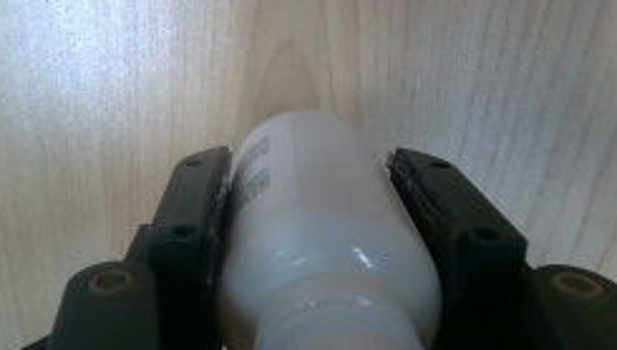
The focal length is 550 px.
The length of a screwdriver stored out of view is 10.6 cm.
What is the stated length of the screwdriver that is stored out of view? 10.6 cm
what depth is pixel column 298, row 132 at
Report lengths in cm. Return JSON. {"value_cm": 9.7}
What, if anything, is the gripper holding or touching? The gripper is holding a white bottle between its two jaws.
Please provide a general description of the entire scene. A pale, glossy bottle with printed markings on its side is positioned between two black gripper jaws. Behind it is a light surface with a wood-grain pattern, and brighter light falls on the upper left of the view.
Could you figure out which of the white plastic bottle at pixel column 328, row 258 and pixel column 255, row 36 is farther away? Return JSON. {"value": "pixel column 255, row 36"}
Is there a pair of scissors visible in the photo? No, there is not.
